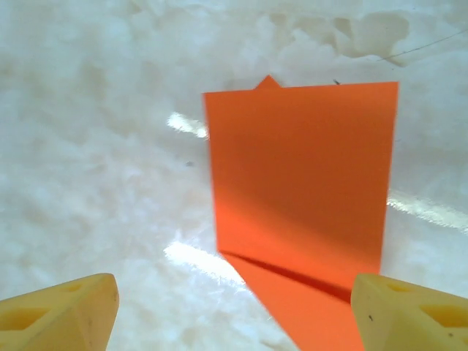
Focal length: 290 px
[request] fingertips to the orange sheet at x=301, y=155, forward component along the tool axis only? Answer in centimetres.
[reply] 8.7 cm.
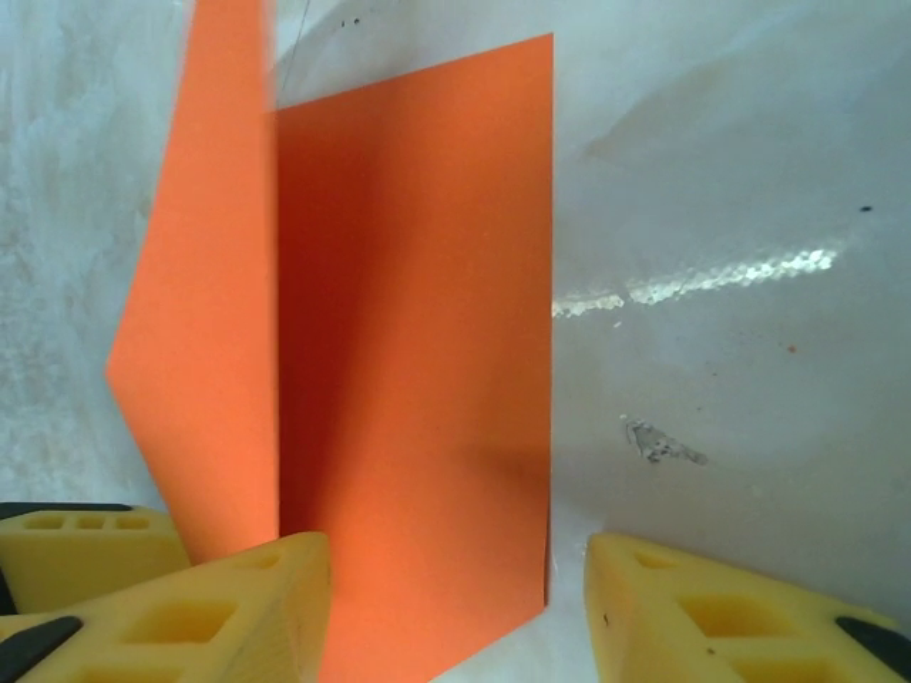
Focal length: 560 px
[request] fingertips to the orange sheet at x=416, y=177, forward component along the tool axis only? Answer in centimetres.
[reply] 4.2 cm.
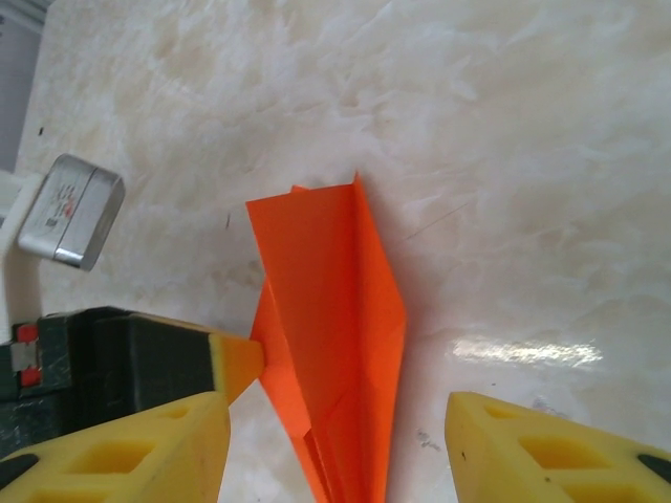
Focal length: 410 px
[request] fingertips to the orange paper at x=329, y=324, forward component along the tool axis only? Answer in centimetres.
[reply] 8.8 cm.
